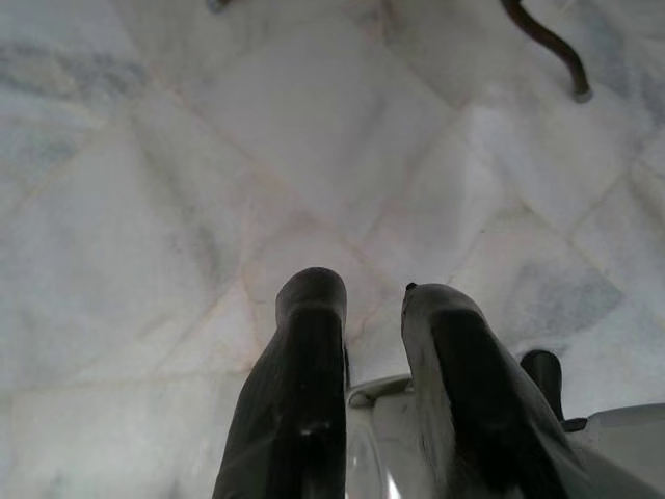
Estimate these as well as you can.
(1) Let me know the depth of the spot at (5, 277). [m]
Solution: 0.624 m
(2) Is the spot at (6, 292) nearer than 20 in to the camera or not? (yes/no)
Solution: no
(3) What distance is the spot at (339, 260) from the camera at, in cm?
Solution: 66.6 cm
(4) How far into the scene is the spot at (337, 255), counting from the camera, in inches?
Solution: 26.3 in
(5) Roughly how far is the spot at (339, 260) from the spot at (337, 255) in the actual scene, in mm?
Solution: 9 mm
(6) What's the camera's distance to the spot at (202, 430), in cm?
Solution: 62.5 cm
